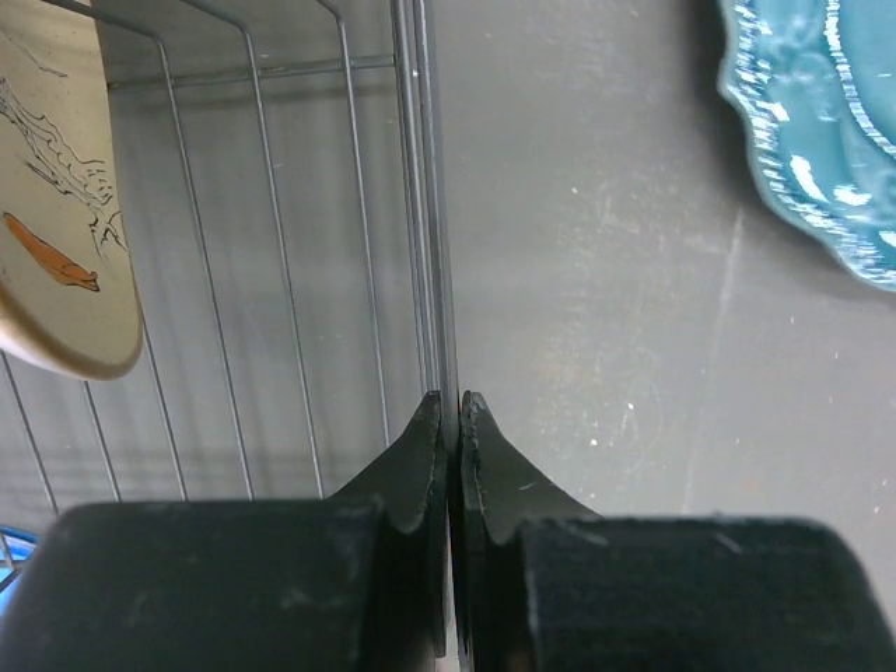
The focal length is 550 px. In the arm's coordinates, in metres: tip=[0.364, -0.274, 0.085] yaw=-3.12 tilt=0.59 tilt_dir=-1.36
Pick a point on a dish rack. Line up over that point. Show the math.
Dish rack: pixel (275, 125)
Spot straight below the gripper: (481, 337)
Offset right in the image ≈ -0.072 m
Offset up in the image ≈ 0.079 m
Image right, in the arm's axes = (cos(yaw), sin(yaw)) = (cos(-3.12), sin(-3.12)) = (-1.000, -0.022)
Image up, in the arm's axes = (-sin(yaw), cos(yaw)) = (0.022, -1.000)
Move = offset right × image right + offset up × image up = -0.072 × (-1.000, -0.022) + 0.079 × (0.022, -1.000) = (0.074, -0.077) m
Goal = tip + move = (0.364, -0.274) + (0.074, -0.077) = (0.438, -0.351) m
Distance to move = √(0.074² + (-0.077)²) = 0.107 m
Lined up before moving (within 0.02 m)? 0.107 ≥ 0.02, so no
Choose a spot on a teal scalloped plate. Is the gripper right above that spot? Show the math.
Teal scalloped plate: pixel (807, 76)
Spot straight below the gripper: (481, 337)
Offset right in the image ≈ 0.100 m
Offset up in the image ≈ 0.089 m
Image right, in the arm's axes = (cos(yaw), sin(yaw)) = (cos(-3.12), sin(-3.12)) = (-1.000, -0.022)
Image up, in the arm's axes = (-sin(yaw), cos(yaw)) = (0.022, -1.000)
Move = offset right × image right + offset up × image up = 0.100 × (-1.000, -0.022) + 0.089 × (0.022, -1.000) = (-0.098, -0.091) m
Goal = tip + move = (0.364, -0.274) + (-0.098, -0.091) = (0.266, -0.365) m
Distance to move = √((-0.098)² + (-0.091)²) = 0.134 m
Lined up (within 0.02 m)? 0.134 ≥ 0.02, so no
